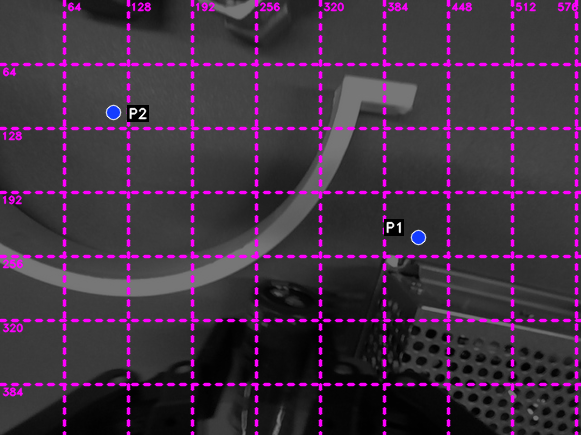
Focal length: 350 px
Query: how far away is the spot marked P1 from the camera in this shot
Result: 0.154 metres.
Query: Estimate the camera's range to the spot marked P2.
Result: 0.136 metres.
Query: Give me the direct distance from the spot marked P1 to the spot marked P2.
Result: 0.135 metres.
